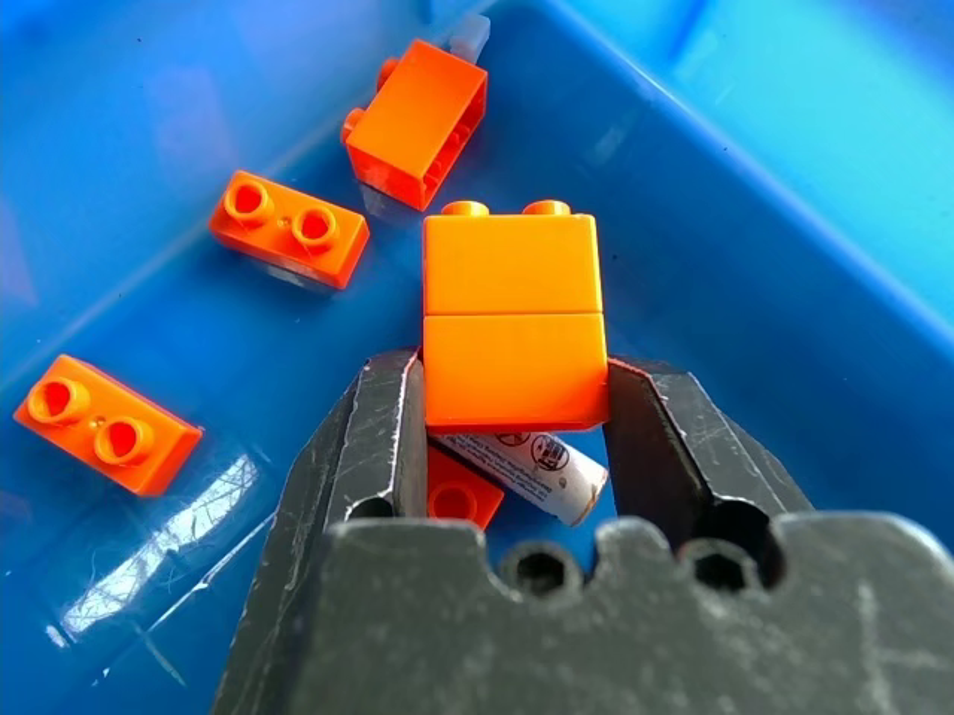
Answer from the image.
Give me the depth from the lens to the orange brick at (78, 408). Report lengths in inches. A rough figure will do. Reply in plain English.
Looking through the camera, the orange brick at (78, 408) is about 4 inches away.
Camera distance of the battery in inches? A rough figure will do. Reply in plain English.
The battery has a depth from the camera of 5 inches.
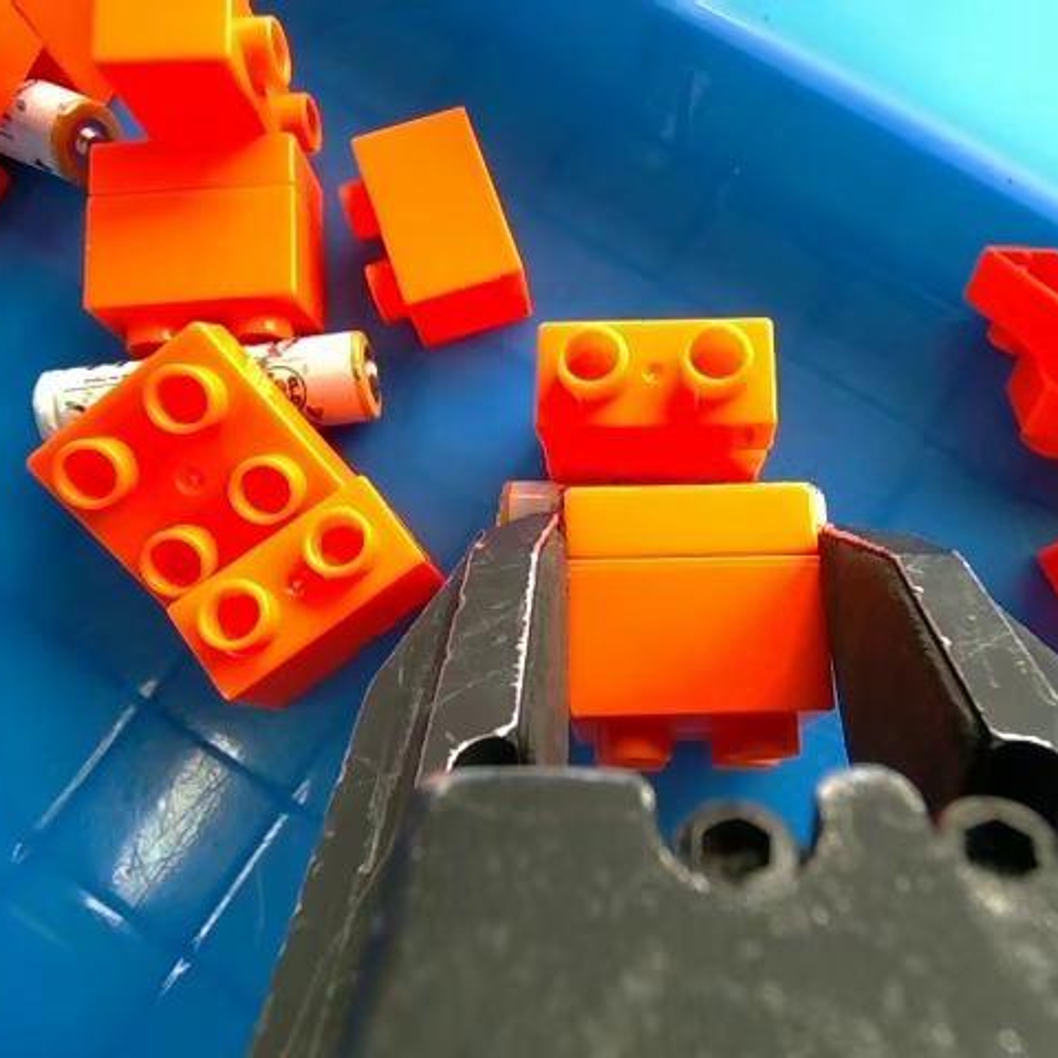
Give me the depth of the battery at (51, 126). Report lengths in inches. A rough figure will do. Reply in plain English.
Looking through the camera, the battery at (51, 126) is about 5 inches away.
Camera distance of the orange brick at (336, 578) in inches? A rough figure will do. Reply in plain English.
The orange brick at (336, 578) has a depth from the camera of 4 inches.
